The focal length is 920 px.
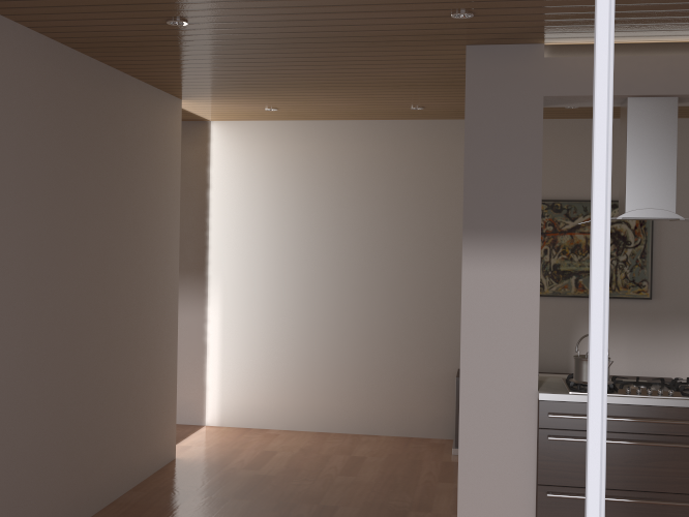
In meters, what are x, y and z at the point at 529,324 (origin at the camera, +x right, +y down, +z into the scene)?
(0.96, 0.34, 4.79)

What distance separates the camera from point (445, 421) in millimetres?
7799

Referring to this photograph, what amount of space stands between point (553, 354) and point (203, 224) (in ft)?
10.5

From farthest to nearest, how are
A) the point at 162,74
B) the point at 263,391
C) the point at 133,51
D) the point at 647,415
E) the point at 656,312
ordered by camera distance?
the point at 263,391 > the point at 656,312 > the point at 162,74 > the point at 133,51 > the point at 647,415

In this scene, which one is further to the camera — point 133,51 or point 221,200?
point 221,200

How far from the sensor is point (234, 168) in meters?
8.04

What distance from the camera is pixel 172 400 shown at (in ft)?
22.3

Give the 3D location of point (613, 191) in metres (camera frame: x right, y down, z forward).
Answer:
(2.20, -0.55, 7.55)

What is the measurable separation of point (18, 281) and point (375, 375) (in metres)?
3.97

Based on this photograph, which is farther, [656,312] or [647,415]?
[656,312]

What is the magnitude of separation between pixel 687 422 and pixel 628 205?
3.68 ft

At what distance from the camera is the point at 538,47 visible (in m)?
4.76

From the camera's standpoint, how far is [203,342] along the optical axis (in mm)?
8112

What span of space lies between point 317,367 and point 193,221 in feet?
5.53

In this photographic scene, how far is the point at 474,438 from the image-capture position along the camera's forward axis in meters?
4.84

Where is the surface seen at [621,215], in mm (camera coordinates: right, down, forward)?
(1426, -222, 4771)

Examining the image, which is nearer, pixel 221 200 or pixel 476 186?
pixel 476 186

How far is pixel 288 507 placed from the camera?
5.72 m

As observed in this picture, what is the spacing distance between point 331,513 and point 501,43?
294 cm

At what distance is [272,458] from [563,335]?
8.53 feet

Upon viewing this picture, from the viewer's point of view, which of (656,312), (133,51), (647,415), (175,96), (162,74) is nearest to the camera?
(647,415)

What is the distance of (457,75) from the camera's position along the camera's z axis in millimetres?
5705

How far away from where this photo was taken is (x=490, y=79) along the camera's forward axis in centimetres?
480
